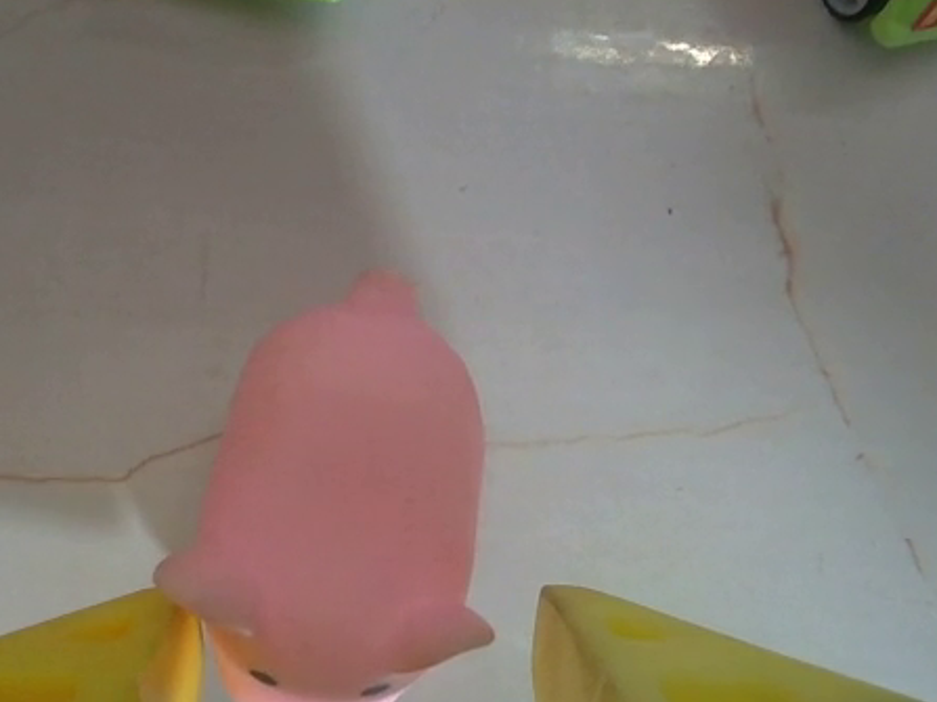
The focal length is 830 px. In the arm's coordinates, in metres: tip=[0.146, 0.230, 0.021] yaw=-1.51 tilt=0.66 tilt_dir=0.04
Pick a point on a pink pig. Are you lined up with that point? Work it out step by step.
Pink pig: at (344, 464)
Where the gripper would land, going straight down: (372, 631)
Error right in the image ≈ -0.004 m
Error up in the image ≈ 0.019 m
Image right, in the arm's axes = (cos(yaw), sin(yaw)) = (cos(-1.51), sin(-1.51)) = (0.061, -0.998)
Image up, in the arm's axes = (-sin(yaw), cos(yaw)) = (0.998, 0.061)
Move = error right * image right + error up * image up = -0.004 * (0.061, -0.998) + 0.019 * (0.998, 0.061) = (0.019, 0.005) m
New position = tip + move = (0.146, 0.230) + (0.019, 0.005) = (0.165, 0.235) m
Distance to move = sqrt(0.019^2 + 0.005^2) = 0.01965 m
Lined up (within 0.02 m)? 0.01965 < 0.02, so yes
